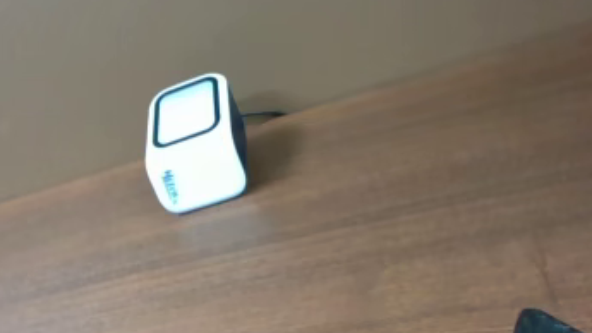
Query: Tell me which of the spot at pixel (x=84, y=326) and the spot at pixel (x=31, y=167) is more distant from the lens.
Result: spot at pixel (x=31, y=167)
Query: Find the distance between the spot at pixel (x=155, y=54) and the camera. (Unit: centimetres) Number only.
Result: 61.2
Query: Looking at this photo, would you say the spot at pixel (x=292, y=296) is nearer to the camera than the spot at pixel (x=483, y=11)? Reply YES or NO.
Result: YES
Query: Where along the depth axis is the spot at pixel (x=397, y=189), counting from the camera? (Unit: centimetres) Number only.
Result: 44.7
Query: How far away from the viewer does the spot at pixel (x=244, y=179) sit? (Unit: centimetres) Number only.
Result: 51.2
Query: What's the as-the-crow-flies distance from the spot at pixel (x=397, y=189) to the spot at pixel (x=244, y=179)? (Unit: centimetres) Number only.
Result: 14.2
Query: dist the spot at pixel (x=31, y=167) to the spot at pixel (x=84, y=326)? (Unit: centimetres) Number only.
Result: 34.7
